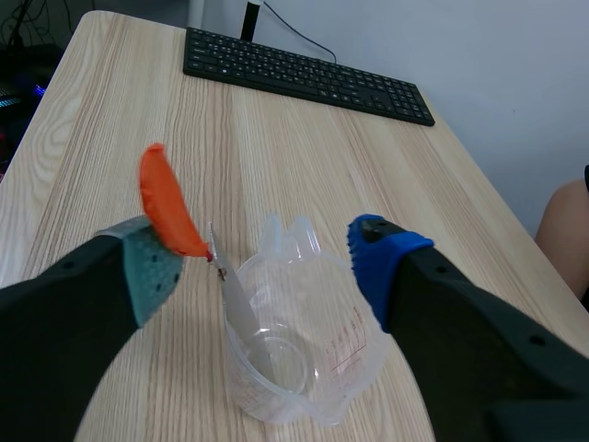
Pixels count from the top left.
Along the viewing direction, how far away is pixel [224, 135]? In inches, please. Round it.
Roughly 17 inches from the viewpoint.
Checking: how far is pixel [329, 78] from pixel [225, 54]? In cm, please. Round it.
Estimated: 17 centimeters.
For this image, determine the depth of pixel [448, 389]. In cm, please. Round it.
I'd estimate 9 centimeters.
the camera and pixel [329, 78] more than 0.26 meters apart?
Yes.
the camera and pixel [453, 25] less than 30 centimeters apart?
No.
